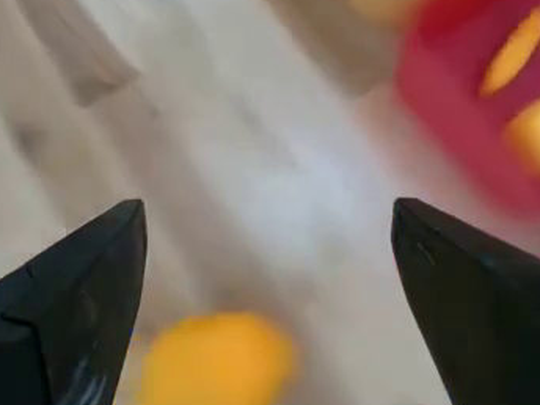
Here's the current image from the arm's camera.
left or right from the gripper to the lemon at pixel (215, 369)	left
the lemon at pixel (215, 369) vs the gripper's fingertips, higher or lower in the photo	lower
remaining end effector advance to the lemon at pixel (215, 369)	7.3 cm
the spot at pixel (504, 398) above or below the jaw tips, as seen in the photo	below
